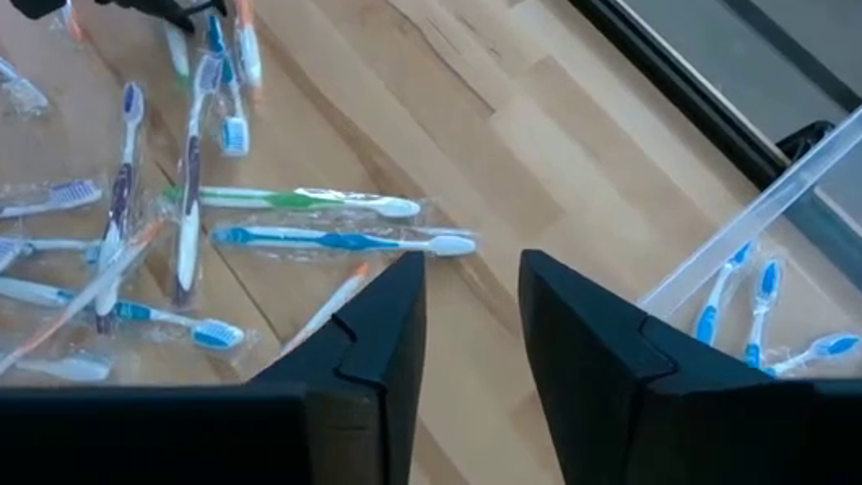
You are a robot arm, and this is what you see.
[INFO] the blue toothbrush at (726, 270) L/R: right
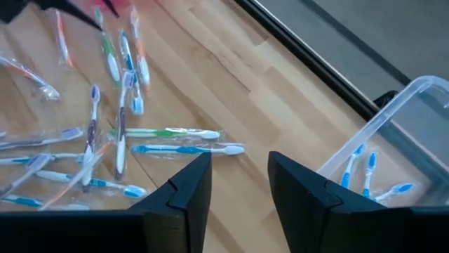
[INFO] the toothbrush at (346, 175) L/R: right
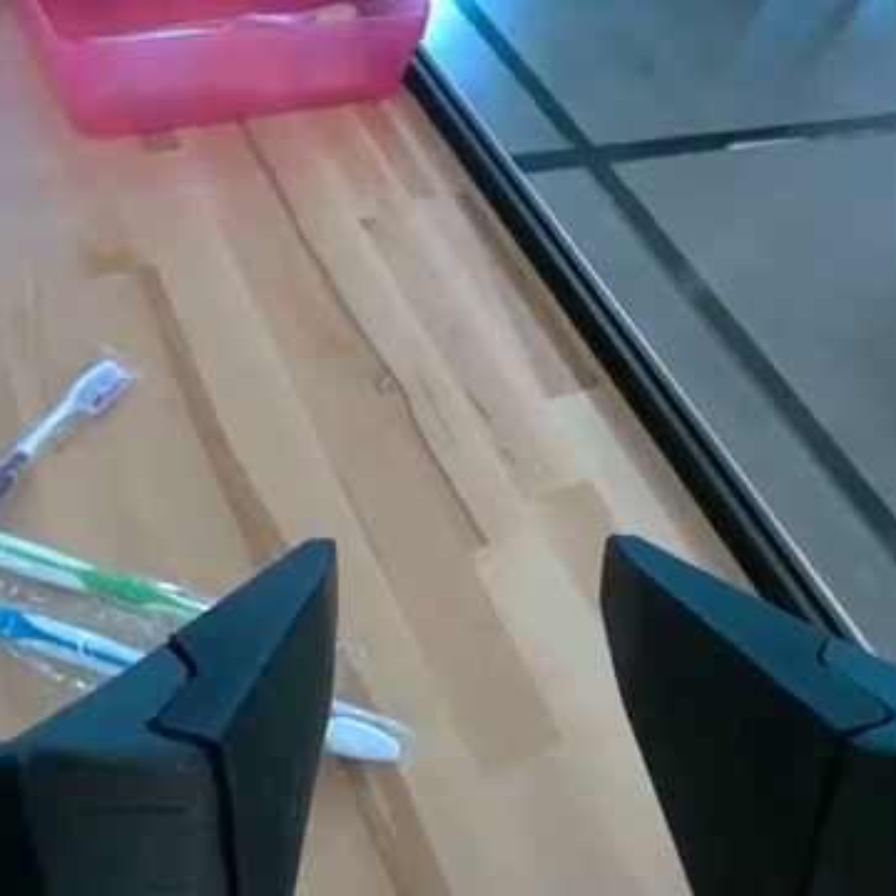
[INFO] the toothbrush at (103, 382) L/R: left
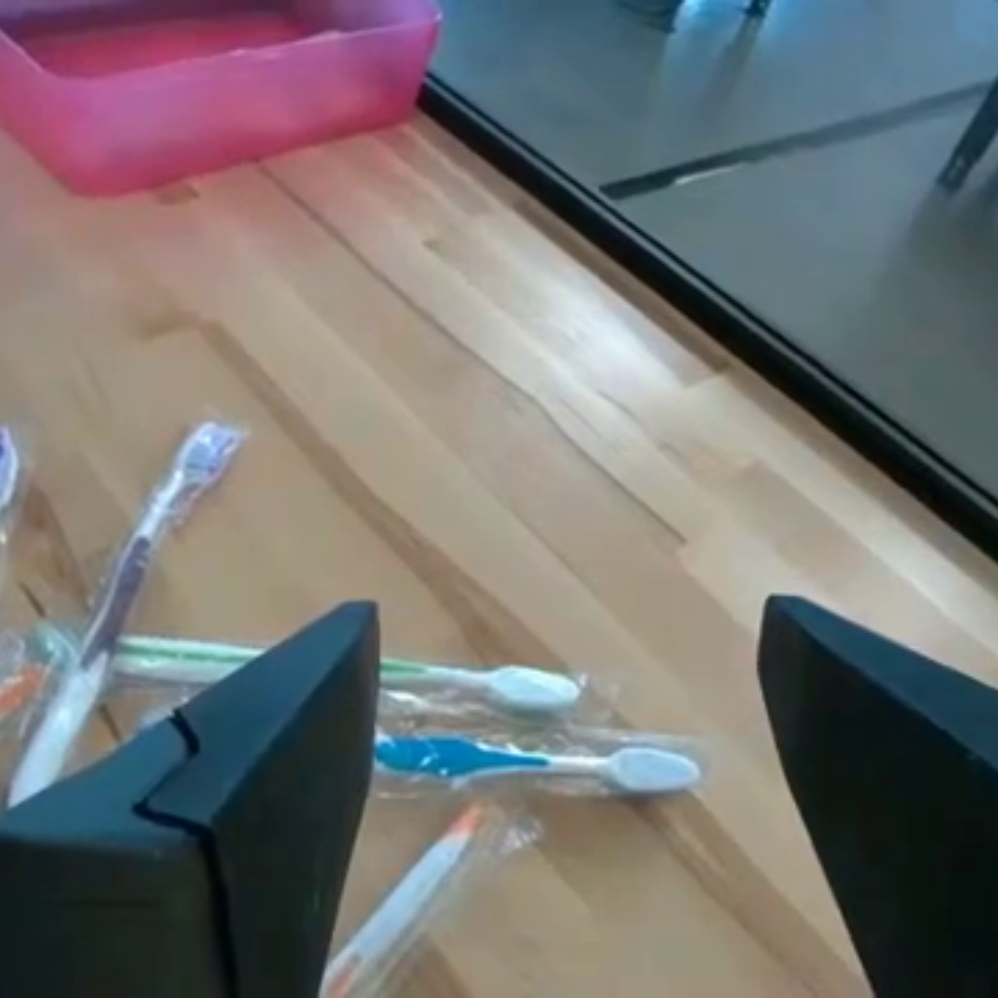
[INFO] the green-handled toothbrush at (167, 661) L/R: left
